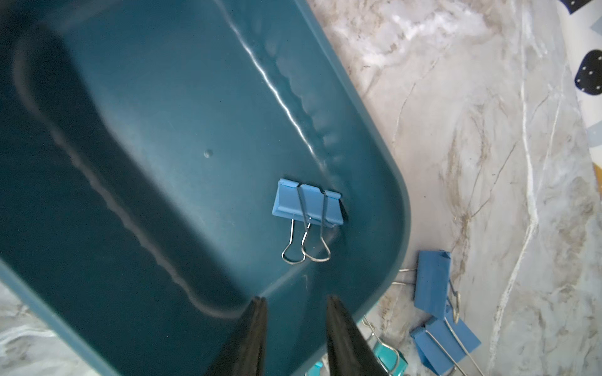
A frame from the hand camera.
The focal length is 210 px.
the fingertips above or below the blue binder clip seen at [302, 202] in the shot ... below
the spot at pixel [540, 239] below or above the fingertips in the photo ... above
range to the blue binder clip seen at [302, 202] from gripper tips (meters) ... 0.073
